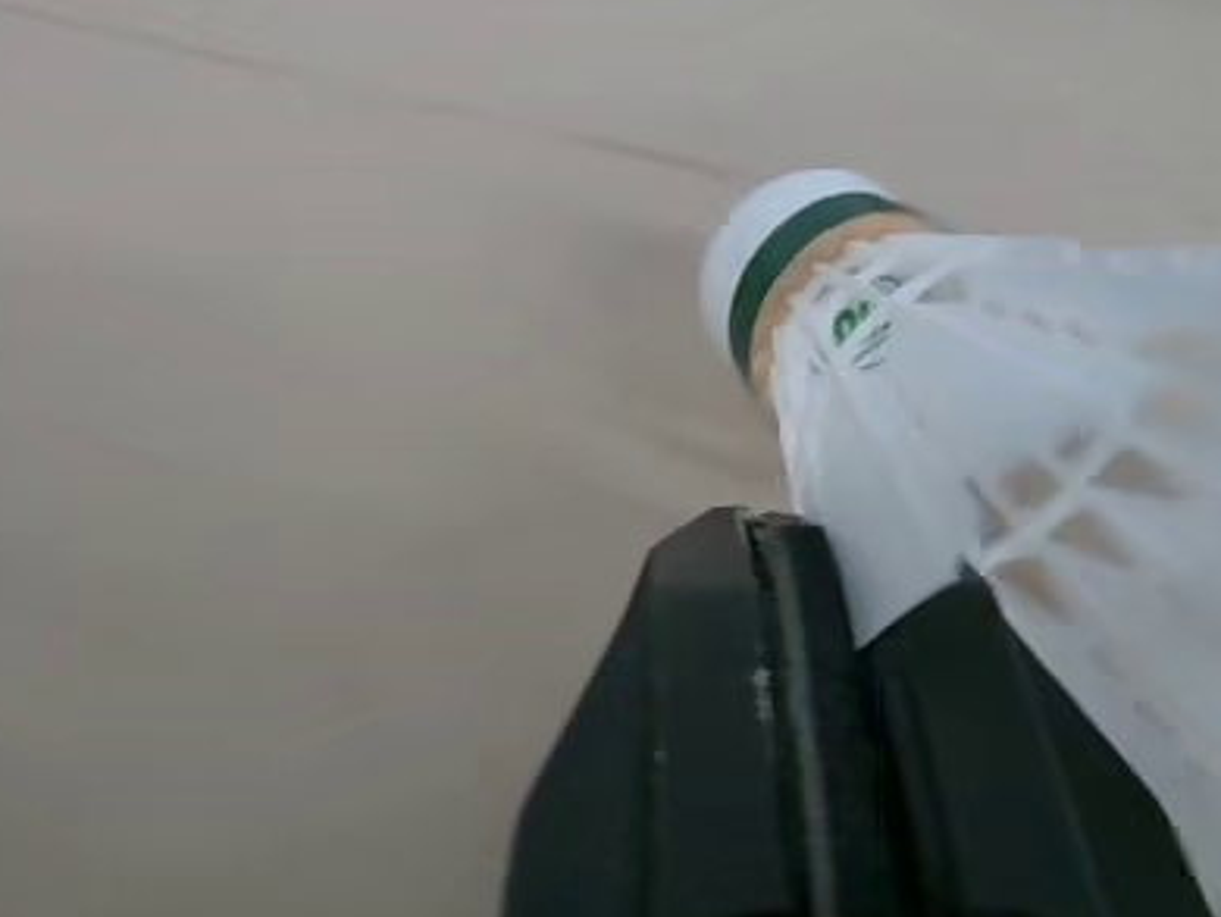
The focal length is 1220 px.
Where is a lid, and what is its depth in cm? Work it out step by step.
Location: (787, 214)
Edges: (704, 326), (857, 173)
Apparent size = √((857 − 704)² + (326 − 173)²) = 216 px
Real size ≈ 2.4 cm
Distance = focal length × real size ÷ apparent size = 1220 × 2.4 ÷ 216 = 13.6 cm
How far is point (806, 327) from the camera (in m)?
0.12
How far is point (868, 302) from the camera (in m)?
0.12
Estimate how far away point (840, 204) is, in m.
0.13
